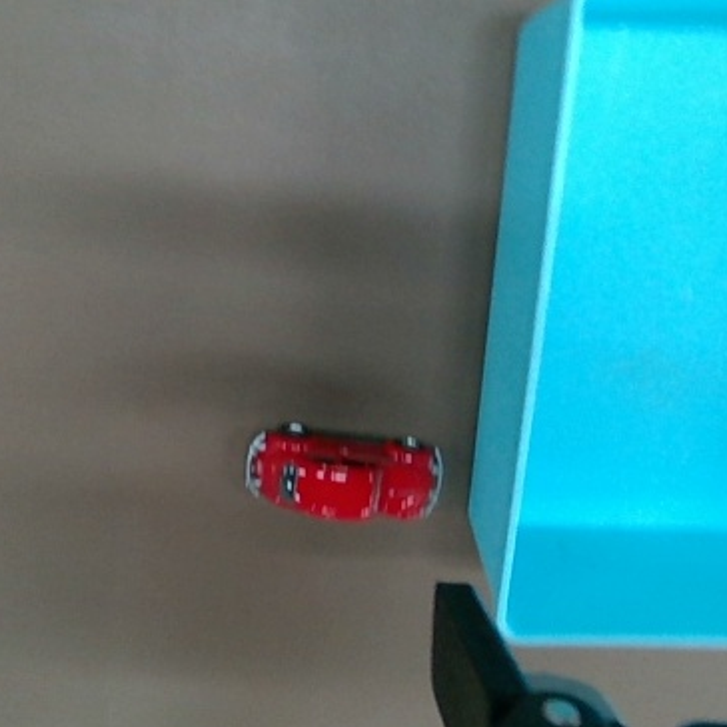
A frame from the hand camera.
1. the red beetle toy, width
49 mm
2. Give me the direct distance from the blue box located at column 688, row 466 to the red beetle toy located at column 328, row 476.
226 mm
3. How long is the red beetle toy from one end to the other?
113 mm
